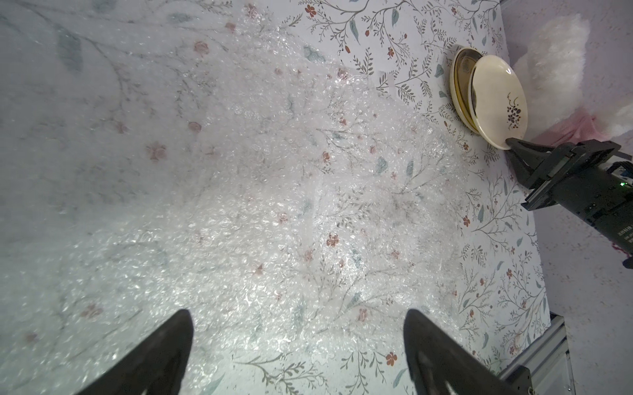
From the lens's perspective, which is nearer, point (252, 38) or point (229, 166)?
point (229, 166)

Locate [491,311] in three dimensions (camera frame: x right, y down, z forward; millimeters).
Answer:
(332, 189, 385)

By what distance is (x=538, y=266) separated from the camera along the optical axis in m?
0.474

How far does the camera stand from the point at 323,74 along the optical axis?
10.52 inches

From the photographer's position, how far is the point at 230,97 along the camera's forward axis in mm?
217

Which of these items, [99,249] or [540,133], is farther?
[540,133]

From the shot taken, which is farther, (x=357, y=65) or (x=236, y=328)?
(x=357, y=65)

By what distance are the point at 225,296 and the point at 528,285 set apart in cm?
59.6

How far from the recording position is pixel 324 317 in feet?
0.797

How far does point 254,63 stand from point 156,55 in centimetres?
8.7

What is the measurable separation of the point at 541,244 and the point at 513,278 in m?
0.183

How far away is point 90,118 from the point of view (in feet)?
0.557

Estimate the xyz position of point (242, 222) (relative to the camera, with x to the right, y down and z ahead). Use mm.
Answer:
(-56, 24, 213)

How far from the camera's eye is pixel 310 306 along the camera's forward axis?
237 millimetres

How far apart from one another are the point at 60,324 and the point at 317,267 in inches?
8.13

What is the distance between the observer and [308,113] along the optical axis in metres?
0.254

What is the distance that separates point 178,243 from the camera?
0.617 feet

